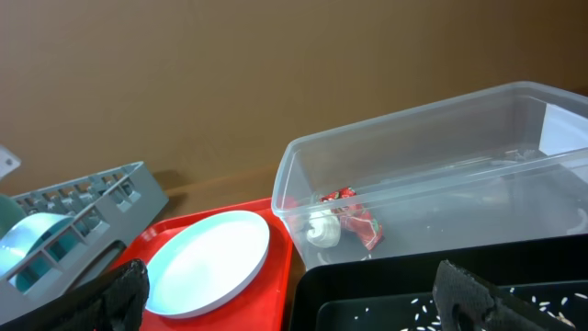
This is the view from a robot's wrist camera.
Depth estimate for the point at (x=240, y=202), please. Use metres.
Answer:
0.545 metres or so.
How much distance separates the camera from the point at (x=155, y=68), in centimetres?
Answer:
It's roughly 58.1 centimetres from the lens.
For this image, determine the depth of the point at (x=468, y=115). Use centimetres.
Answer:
Maybe 38.4 centimetres.
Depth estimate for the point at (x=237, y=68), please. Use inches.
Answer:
It's 22.1 inches away.
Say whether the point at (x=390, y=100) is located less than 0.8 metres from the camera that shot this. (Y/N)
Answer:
Y.
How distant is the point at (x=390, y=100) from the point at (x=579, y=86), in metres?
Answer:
That's roughly 0.317 metres.
